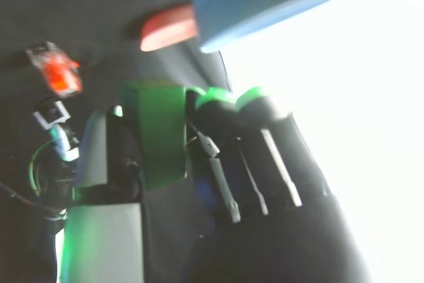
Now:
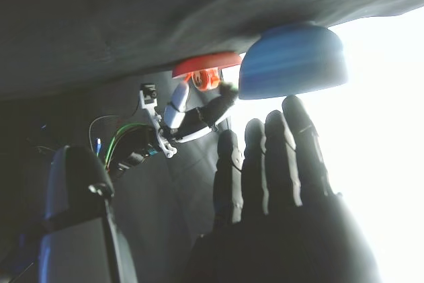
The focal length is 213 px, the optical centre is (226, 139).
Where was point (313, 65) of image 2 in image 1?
out of view
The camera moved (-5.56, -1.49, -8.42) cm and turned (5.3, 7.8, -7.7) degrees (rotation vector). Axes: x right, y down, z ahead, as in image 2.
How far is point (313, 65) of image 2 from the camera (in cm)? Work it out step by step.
Same point in image 1: out of view, so can't triangulate
Estimated depth ~ 20.9 cm
